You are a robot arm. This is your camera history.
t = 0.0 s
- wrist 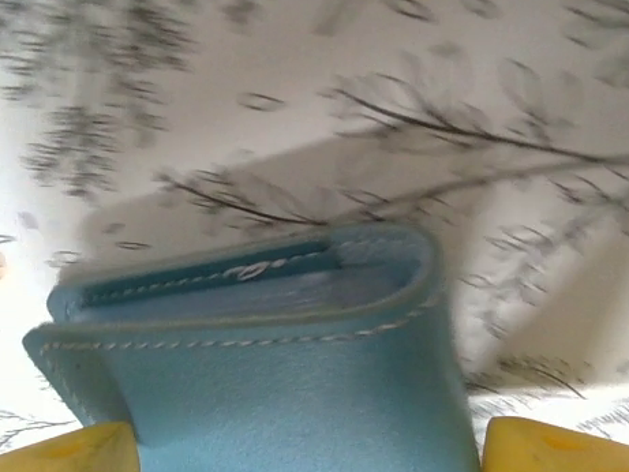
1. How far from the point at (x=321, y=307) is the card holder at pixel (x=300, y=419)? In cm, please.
2.0 cm
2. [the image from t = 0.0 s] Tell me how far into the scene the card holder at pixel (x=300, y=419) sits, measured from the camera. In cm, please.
9.0 cm
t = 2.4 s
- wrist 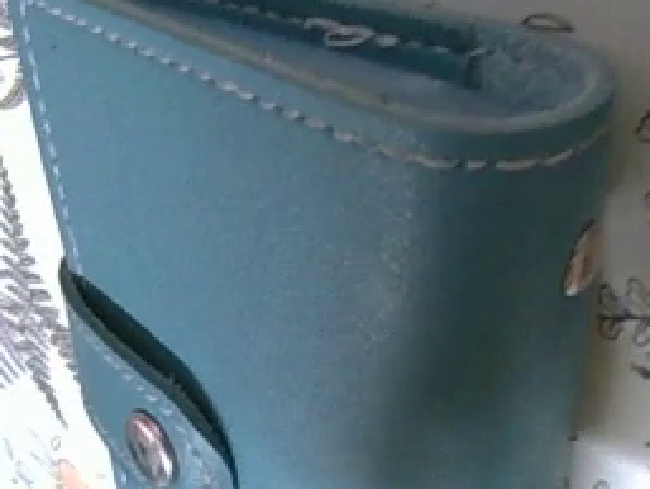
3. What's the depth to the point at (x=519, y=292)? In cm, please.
7.9 cm
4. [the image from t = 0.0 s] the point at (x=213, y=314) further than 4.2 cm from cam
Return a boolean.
true
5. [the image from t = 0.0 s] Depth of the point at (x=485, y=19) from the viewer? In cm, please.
6.9 cm
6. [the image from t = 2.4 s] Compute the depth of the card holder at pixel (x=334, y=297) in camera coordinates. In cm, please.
8.7 cm
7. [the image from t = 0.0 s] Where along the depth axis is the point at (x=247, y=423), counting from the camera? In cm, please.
9.3 cm
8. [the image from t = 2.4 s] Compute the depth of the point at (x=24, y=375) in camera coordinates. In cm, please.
20.5 cm
